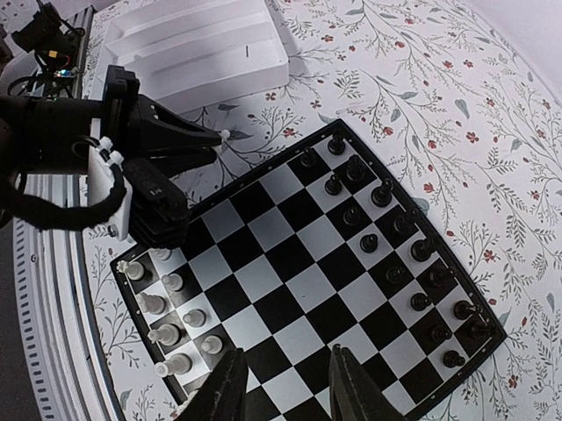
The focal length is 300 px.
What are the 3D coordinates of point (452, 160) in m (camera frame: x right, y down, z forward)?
(0.189, -0.053, 0.293)

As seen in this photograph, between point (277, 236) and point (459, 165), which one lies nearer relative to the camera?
point (277, 236)

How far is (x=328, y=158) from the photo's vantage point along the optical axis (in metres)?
0.285

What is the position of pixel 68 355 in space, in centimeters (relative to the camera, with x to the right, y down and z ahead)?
(-23.7, 16.4, 24.7)

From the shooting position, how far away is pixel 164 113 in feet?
0.735

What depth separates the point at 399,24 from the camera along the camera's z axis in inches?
14.95

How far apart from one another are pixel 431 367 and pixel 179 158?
0.271 meters

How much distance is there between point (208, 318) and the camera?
0.240 metres

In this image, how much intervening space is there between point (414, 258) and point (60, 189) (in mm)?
421

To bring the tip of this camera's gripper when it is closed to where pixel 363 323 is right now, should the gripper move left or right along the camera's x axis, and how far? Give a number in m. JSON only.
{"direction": "right", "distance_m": 0.066}

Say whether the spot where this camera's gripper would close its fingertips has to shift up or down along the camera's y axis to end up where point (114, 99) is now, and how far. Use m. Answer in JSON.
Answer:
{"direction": "up", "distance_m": 0.121}

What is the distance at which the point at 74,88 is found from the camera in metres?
0.392

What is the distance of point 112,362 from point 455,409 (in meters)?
0.339

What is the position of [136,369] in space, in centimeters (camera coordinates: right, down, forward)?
(-14.3, 15.9, 24.1)

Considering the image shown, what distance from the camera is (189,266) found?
0.847 feet

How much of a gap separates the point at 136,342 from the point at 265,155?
0.234 metres

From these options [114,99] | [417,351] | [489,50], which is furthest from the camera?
[489,50]

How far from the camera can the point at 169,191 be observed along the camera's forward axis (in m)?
0.142

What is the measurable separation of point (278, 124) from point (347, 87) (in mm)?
99

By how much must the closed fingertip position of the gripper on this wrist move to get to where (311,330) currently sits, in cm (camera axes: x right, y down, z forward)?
(2.2, 4.7, 13.8)

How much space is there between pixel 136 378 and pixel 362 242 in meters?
0.253

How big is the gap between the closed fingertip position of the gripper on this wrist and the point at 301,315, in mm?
148

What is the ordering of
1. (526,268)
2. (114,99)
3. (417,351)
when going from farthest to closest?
(526,268) > (417,351) > (114,99)

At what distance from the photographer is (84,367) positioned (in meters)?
0.242

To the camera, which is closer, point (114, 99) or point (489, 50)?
point (114, 99)

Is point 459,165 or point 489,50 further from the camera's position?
point 489,50

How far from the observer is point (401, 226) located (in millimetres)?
247
